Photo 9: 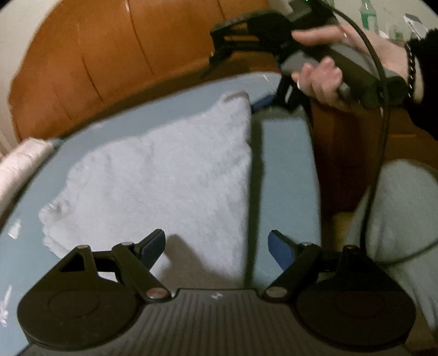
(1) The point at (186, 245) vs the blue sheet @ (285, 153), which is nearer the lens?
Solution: The point at (186, 245).
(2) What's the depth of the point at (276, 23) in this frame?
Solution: 5.9 inches.
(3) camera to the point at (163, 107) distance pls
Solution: 19.4 inches.
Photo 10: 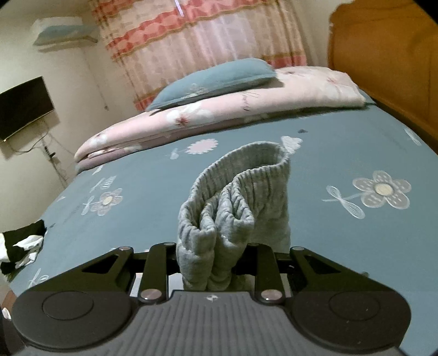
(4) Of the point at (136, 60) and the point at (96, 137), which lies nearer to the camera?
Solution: The point at (96, 137).
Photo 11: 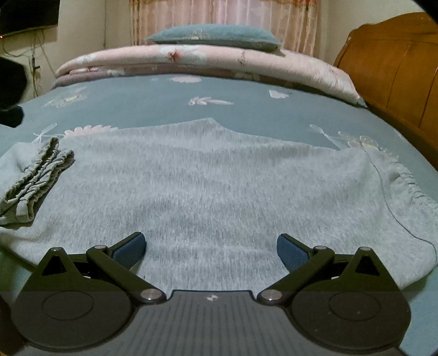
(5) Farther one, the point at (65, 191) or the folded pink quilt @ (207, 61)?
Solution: The folded pink quilt @ (207, 61).
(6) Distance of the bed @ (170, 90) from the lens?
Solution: 22.8 inches.
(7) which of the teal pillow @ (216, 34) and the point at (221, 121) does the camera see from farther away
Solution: The teal pillow @ (216, 34).
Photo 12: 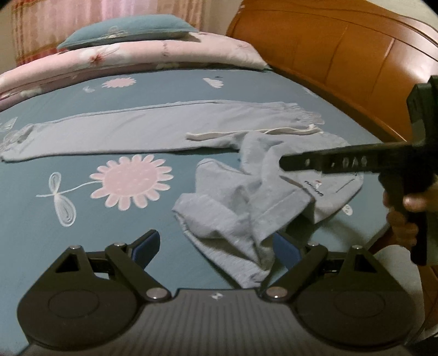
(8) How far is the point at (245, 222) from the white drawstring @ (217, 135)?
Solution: 10.4 inches.
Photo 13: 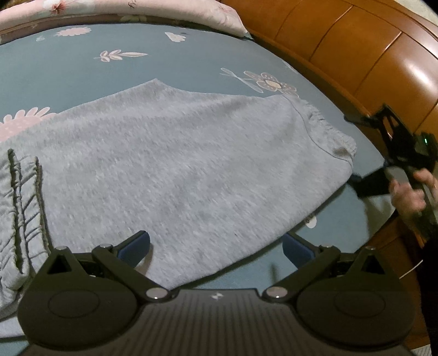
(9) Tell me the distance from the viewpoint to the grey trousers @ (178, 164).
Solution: 8.1 inches.
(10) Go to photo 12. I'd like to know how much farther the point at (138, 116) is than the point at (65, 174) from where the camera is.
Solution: 6.8 inches.
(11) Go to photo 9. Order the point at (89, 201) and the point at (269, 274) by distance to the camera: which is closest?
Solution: The point at (269, 274).
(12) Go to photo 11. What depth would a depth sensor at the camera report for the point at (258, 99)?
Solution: 20.7 inches.
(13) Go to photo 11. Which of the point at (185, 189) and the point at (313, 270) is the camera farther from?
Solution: The point at (185, 189).
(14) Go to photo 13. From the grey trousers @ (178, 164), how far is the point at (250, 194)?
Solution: 3.2 inches.
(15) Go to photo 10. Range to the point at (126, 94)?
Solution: 99.0 inches.
